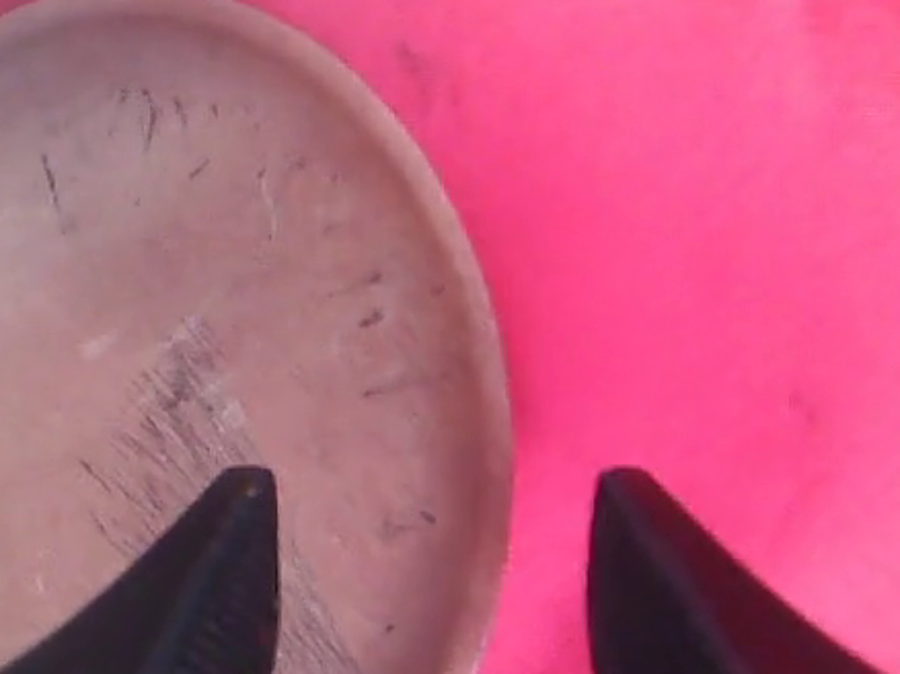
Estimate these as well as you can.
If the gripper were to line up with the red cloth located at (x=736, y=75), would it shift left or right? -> right
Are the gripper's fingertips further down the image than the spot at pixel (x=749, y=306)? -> yes
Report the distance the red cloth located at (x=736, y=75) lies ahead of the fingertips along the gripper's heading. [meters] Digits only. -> 0.035
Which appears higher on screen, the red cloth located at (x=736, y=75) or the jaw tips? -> the red cloth located at (x=736, y=75)
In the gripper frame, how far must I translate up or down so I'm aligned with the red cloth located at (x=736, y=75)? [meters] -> up by 0.048
